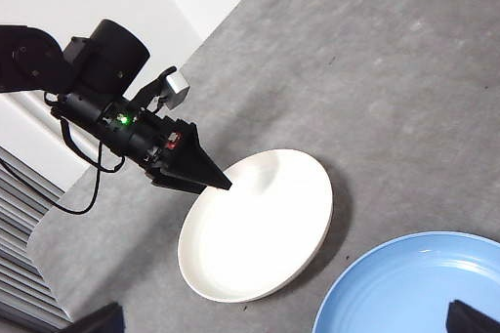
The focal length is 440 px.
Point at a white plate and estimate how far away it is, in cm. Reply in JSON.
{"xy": [250, 237], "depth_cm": 50.9}
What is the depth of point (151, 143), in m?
0.431
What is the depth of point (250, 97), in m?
0.675
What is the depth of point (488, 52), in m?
0.500
